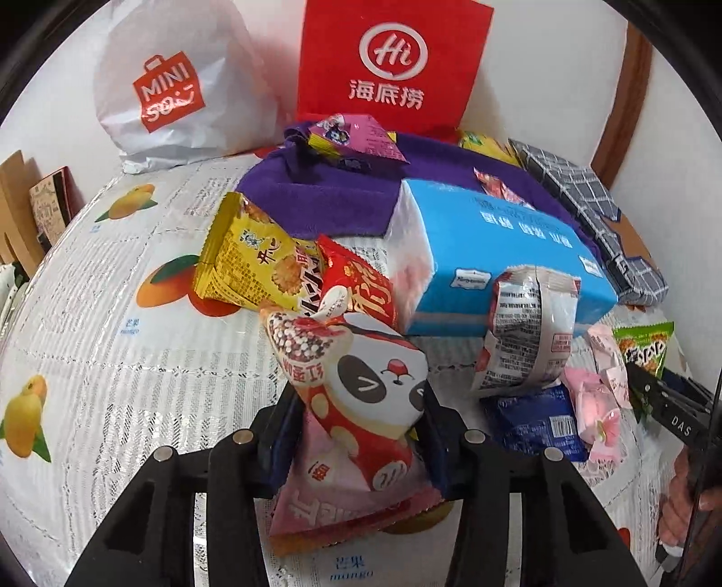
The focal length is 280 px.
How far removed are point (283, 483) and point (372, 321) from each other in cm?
6.5

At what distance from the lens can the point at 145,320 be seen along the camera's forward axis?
0.439 feet

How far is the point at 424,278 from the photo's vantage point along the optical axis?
120 mm

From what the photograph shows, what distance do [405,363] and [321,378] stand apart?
0.03 m

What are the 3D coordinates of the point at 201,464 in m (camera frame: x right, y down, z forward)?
(-0.047, 0.046, 0.065)

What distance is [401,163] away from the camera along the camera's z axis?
23.9cm

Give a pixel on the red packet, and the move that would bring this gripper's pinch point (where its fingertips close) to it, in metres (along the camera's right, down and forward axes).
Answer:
(361, 294), offset (0.002, -0.043, -0.007)

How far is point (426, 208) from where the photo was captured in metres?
0.13

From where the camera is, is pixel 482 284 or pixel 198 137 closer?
pixel 482 284

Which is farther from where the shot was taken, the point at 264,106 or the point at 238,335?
the point at 264,106

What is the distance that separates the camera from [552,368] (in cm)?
11.5

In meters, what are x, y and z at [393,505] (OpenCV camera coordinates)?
(0.012, 0.063, 0.075)

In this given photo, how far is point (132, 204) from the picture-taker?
0.682 feet

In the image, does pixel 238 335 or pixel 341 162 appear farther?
pixel 341 162

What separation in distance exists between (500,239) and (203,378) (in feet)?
0.55

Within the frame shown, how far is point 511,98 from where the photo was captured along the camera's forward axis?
34.6 centimetres

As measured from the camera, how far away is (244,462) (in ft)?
0.21

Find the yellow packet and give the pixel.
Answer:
(252, 267)

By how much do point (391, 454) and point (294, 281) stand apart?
85mm
